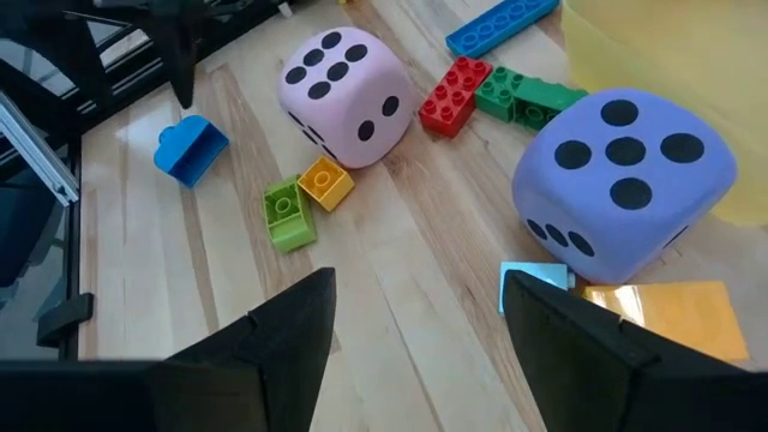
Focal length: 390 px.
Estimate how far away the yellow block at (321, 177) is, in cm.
33.1
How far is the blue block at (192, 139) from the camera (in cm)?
36.6
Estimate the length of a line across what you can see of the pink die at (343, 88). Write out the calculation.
Actual size ≈ 10.3 cm
Edge pixels: (302, 47), (397, 142)
Size in the image = sqrt((397 - 302)^2 + (142 - 47)^2) = 134 px
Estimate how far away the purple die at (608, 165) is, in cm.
18.8
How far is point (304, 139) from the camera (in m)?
0.369
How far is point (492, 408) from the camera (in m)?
0.229
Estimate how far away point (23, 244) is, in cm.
101.4
